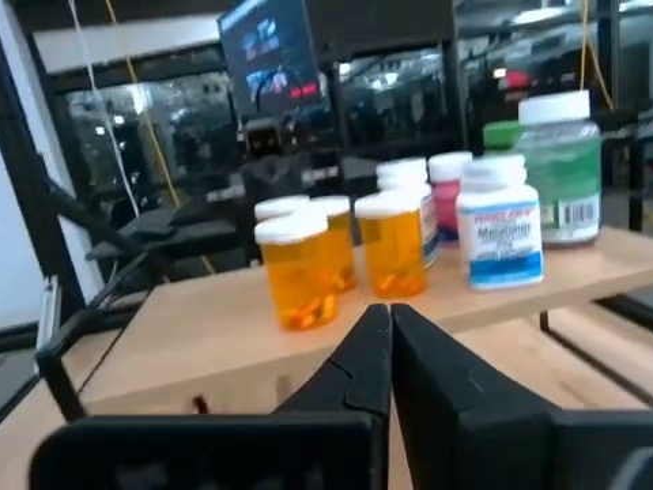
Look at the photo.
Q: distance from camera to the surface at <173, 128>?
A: ~11.3 ft
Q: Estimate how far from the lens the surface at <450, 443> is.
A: ~0.2 ft
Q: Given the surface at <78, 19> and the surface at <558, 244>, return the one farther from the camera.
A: The surface at <78, 19>
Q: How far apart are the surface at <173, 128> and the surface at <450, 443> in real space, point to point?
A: ~12.2 ft
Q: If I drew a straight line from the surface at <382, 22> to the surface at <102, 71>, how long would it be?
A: ~6.9 ft
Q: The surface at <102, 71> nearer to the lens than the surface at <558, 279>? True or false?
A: False
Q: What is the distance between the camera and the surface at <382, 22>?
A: ~10.8 ft
